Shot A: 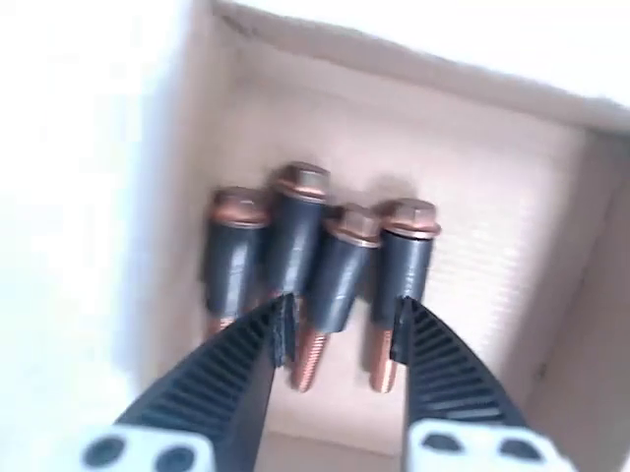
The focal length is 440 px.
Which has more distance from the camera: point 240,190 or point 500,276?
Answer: Point 500,276
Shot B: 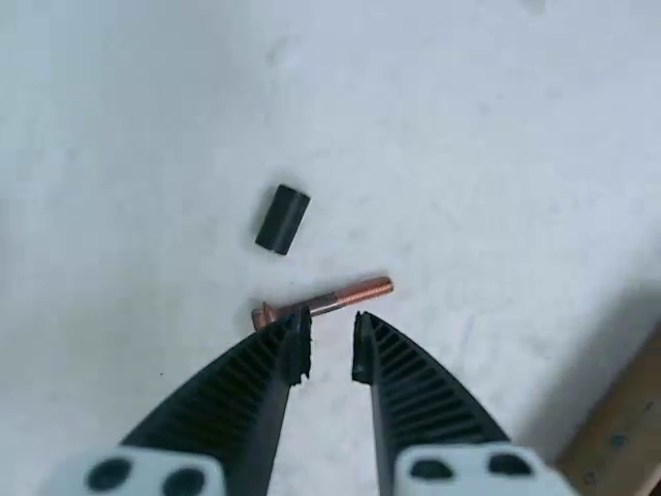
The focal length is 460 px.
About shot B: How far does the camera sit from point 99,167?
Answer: 24.6 cm
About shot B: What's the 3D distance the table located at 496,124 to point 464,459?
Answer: 21.1 cm
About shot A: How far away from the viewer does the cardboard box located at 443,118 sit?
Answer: 15.4 cm
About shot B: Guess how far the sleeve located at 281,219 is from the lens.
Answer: 23.5 cm
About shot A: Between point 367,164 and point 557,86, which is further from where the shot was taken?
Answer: Point 367,164
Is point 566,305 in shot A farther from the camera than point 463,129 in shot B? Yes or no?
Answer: No
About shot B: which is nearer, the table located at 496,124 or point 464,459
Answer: Point 464,459
